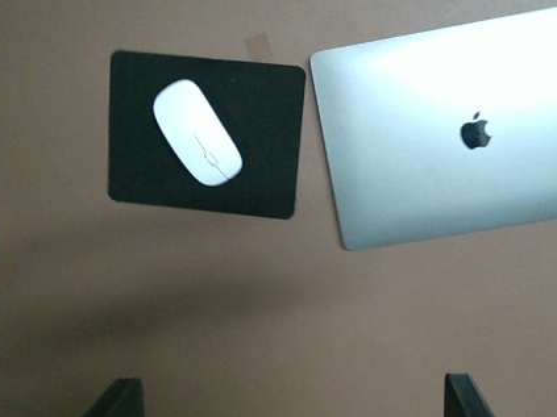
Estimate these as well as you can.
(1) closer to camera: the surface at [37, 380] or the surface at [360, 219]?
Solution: The surface at [360, 219].
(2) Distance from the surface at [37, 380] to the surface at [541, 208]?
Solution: About 612mm.
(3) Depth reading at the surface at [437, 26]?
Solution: About 491mm.
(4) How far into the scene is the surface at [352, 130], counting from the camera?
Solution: About 519mm.
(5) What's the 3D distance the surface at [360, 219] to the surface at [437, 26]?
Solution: About 211mm.
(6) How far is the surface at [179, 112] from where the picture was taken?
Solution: About 528mm.
